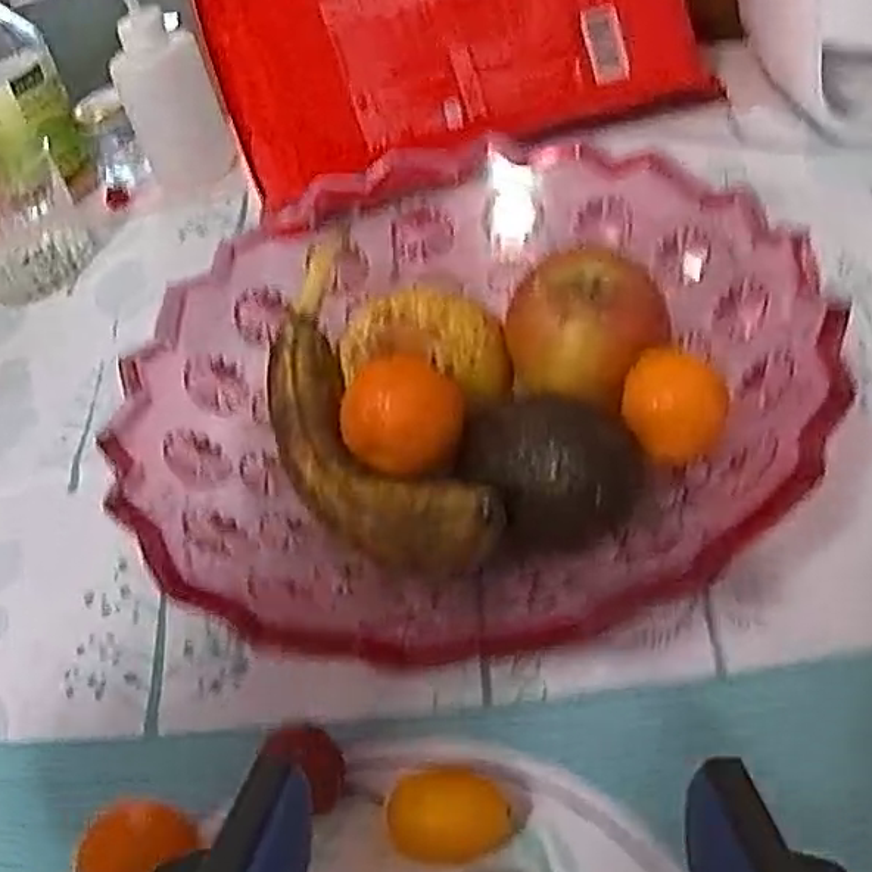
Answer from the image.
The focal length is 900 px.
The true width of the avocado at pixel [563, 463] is 6.0 centimeters.
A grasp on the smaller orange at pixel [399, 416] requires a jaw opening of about 4.3 centimeters.
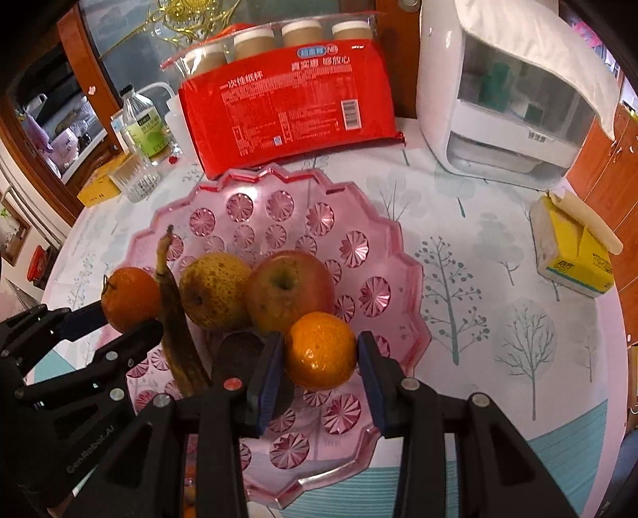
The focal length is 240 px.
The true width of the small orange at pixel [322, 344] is 3.3 centimeters.
